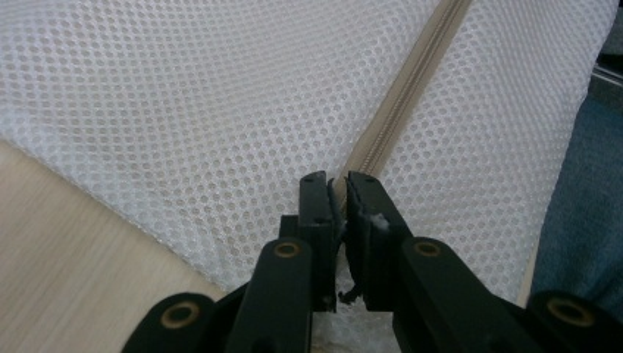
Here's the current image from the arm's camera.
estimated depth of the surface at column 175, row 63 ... 12.4 cm
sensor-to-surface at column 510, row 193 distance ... 10.7 cm
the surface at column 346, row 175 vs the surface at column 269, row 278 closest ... the surface at column 269, row 278
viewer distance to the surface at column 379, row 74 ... 12.1 cm
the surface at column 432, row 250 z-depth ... 6.9 cm
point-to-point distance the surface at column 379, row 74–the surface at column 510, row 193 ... 6.2 cm
